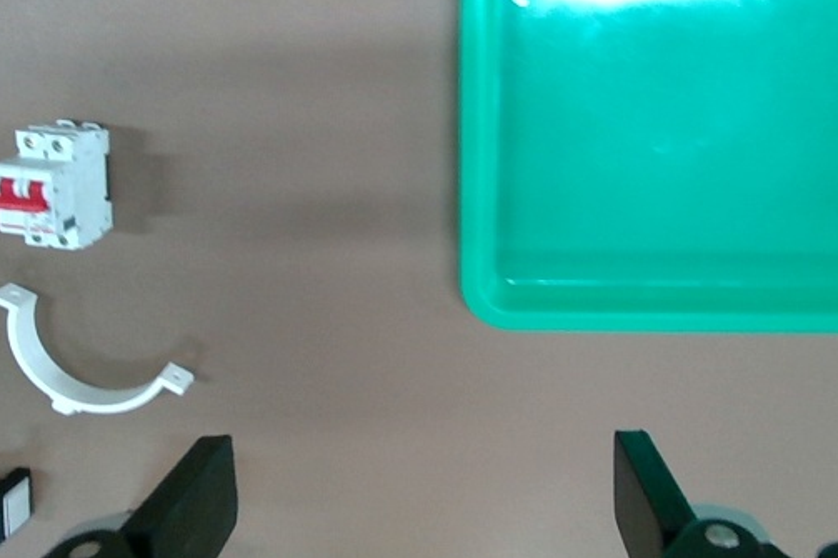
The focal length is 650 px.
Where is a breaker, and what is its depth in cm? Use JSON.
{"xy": [50, 190], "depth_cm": 39.3}
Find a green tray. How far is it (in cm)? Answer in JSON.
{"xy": [720, 124], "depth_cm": 43.8}
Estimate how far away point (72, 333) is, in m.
0.49
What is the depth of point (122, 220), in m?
0.47
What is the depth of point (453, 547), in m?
0.55
